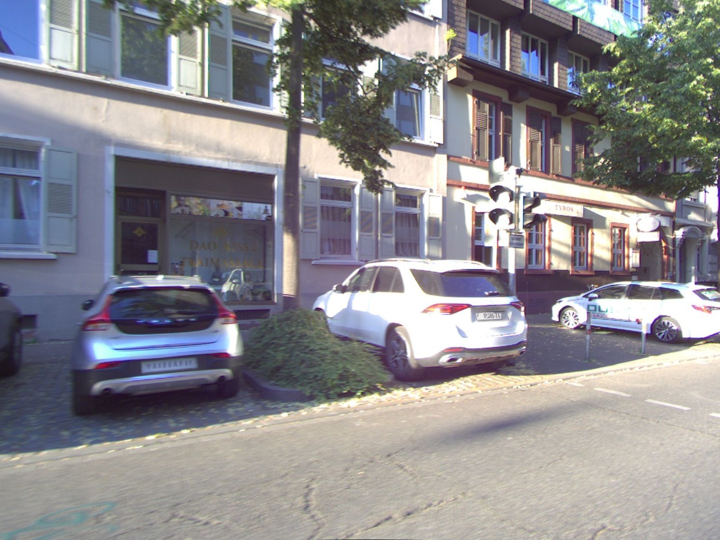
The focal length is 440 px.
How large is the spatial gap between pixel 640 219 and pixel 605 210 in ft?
7.18

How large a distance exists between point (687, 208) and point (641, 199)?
454 centimetres

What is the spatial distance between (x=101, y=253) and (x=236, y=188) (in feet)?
11.4

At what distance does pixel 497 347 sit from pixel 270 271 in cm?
741

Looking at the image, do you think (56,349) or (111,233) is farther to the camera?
(111,233)

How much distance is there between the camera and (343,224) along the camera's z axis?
1356 cm

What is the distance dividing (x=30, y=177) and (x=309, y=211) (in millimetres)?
6401

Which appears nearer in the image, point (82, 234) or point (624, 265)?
point (82, 234)

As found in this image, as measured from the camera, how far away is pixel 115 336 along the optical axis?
14.8ft

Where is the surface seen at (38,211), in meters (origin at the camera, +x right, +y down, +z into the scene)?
(-6.93, -1.21, 9.75)

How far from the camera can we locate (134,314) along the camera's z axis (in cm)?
457

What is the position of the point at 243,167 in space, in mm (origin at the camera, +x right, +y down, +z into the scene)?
(-3058, -2592, 11740)

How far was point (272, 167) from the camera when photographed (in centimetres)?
1213

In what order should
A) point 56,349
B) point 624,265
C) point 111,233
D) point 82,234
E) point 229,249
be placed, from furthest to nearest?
point 624,265
point 229,249
point 111,233
point 82,234
point 56,349

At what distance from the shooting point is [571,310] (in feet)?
42.3

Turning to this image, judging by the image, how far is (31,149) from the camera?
32.9 ft

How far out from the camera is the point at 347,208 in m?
13.8

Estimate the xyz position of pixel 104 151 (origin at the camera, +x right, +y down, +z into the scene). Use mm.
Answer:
(-5780, -2569, 10226)

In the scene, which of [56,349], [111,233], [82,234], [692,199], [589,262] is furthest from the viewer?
[692,199]

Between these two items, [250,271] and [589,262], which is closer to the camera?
[250,271]

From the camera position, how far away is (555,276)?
17.9 meters

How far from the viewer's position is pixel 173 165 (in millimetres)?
10979

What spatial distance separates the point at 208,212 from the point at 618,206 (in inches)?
702
